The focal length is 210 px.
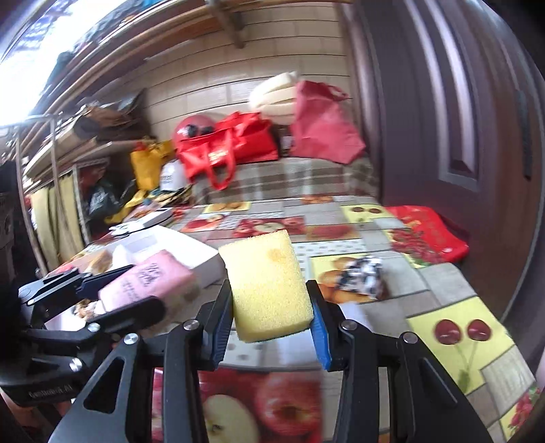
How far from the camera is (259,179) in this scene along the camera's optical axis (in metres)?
0.786

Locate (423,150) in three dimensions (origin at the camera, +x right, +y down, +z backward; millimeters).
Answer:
(595, -312, -610)

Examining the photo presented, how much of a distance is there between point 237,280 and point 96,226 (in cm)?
135.1

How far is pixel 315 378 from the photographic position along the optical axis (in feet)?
0.477

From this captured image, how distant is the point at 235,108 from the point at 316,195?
2.347 ft

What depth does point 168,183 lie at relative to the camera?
92.8cm

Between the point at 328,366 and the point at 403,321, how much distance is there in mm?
178

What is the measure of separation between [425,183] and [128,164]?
1623 mm

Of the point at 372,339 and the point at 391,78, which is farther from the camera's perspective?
the point at 391,78

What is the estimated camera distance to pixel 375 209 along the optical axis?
51.0cm

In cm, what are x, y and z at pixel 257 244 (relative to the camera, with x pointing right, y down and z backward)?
(-0.7, 0.8, -12.5)

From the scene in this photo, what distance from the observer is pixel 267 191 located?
796 millimetres

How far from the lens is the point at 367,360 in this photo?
0.057 m

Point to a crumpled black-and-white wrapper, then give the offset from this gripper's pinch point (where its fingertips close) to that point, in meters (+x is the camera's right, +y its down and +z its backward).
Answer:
(361, 276), offset (0.108, 0.018, -0.102)

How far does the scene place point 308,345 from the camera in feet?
0.600

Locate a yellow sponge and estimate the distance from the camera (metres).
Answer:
[269,286], 0.107 metres

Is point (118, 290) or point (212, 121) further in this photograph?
point (212, 121)

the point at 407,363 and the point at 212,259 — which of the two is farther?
the point at 212,259

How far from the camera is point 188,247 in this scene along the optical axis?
34.2cm

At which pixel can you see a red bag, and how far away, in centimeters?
[429,235], 52.5 centimeters
